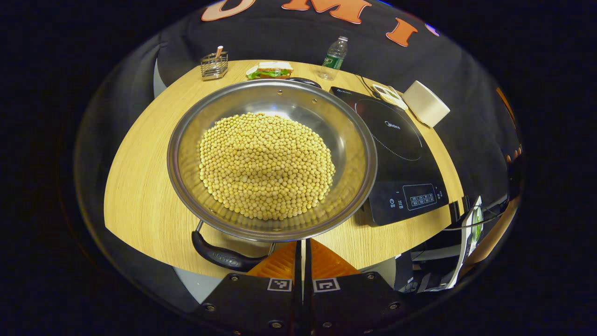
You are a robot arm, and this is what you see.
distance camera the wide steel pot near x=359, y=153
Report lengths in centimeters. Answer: About 16.7 cm
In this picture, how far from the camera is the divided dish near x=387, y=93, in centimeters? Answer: About 38.9 cm
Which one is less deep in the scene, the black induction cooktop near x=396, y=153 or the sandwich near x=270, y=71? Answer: The black induction cooktop
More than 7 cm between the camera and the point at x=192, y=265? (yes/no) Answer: Yes
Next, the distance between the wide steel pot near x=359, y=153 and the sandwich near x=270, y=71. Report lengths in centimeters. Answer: About 30.8 cm
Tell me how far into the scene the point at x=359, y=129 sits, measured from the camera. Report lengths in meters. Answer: About 0.173 m
